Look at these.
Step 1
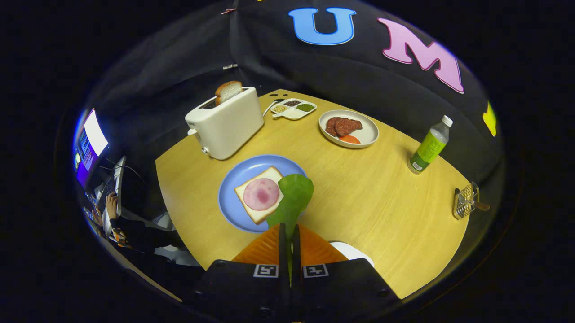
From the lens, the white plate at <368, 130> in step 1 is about 44 centimeters away.
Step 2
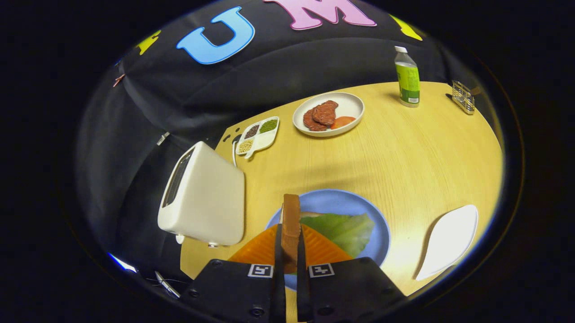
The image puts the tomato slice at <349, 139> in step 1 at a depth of 40 centimeters.
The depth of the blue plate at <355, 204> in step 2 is 21 centimeters.
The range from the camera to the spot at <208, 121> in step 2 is 68 centimeters.
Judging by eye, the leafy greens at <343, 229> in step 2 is 18 centimeters from the camera.
